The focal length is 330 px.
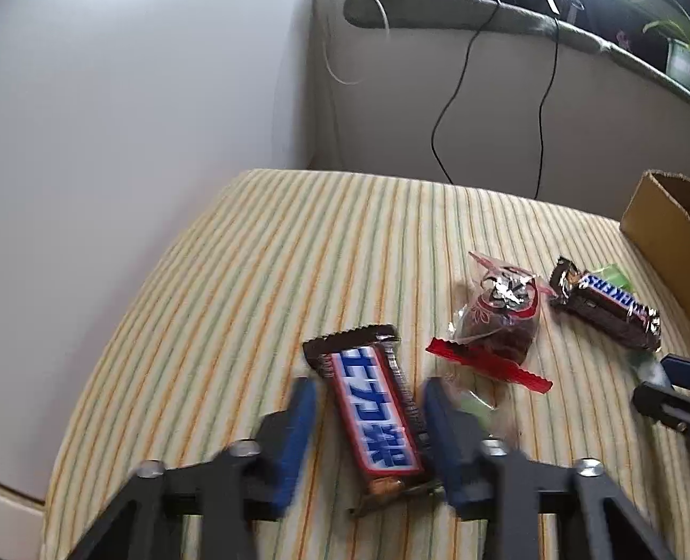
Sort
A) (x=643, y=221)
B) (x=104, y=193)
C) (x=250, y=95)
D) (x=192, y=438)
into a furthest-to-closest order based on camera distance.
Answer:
(x=250, y=95) → (x=643, y=221) → (x=104, y=193) → (x=192, y=438)

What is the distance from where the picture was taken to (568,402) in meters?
0.119

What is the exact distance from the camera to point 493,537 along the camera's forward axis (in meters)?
0.043

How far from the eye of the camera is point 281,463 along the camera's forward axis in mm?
72

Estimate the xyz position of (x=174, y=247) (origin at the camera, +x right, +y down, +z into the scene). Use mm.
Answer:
(-115, -23, 201)

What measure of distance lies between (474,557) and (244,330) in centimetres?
14.2

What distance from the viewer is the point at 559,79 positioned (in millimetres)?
369

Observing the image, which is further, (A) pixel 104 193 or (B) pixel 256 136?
(B) pixel 256 136

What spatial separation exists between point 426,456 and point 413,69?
51.6 centimetres

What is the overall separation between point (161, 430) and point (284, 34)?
436 millimetres

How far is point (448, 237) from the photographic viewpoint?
200mm

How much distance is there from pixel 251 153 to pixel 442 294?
27.7 centimetres

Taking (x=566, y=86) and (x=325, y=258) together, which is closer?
(x=325, y=258)

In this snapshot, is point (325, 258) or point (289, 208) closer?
point (325, 258)

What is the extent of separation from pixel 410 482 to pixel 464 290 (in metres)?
0.109

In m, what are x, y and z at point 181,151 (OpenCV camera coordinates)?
(-0.130, -0.102, 0.222)

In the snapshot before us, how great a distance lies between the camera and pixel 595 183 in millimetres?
473

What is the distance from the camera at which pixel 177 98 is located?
0.198 meters

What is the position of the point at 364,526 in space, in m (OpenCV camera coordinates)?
(0.005, 0.087, 0.092)

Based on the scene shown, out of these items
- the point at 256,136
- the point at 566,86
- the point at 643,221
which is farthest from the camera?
the point at 566,86

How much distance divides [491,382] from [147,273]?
0.228m

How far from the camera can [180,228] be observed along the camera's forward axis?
239 millimetres

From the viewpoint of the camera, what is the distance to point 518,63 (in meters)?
0.374
